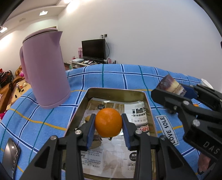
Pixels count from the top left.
<question>How much distance separates the camera from the tray at pixel (116, 91) (millimetres)?</question>
<answer>218 millimeters.</answer>
<question>In terms of distance from the camera, by what margin does pixel (72, 43) exceed the pink kettle at pixel (44, 67) (millimetres)?</question>
<answer>2141 millimeters.</answer>
<question>Range to pixel (153, 61) (millimetres)?</question>
<answer>1143 millimeters.</answer>
<question>Report the depth value at pixel (126, 96). (Unit: millimetres)</question>
<answer>226 millimeters.</answer>
<question>Can you tell how far pixel (95, 126) is from the camera (millimetres)?</question>
<answer>99 millimeters.</answer>
<question>Along the viewing direction, how far away is pixel (169, 120) (millimetres)?</question>
<answer>178 millimeters.</answer>
